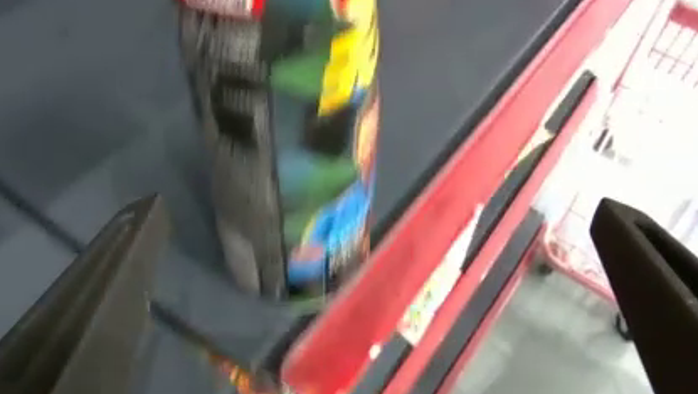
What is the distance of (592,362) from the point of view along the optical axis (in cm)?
121.5

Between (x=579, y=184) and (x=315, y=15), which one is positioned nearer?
(x=315, y=15)

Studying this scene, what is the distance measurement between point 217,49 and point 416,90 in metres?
0.198

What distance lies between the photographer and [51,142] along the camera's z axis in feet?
0.972

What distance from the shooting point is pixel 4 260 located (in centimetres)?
24.8

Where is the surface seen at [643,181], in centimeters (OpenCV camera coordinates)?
(80.2, -4.0, 150.5)

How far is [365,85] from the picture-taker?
0.162m

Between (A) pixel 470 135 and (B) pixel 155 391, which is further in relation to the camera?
(A) pixel 470 135

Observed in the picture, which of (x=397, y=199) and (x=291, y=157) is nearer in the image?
(x=291, y=157)

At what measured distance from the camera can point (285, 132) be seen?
0.162 metres

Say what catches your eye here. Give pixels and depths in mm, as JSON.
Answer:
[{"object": "can", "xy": [285, 111], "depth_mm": 156}]

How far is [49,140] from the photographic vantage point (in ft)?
0.974

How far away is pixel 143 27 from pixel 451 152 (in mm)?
213

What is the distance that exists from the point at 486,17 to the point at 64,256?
295 millimetres

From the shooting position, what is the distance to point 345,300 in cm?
24.2

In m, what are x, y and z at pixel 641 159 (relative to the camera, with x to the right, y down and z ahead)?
(0.817, -0.102, 1.547)

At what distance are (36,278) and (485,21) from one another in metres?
0.306

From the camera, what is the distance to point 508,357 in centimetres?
119.3
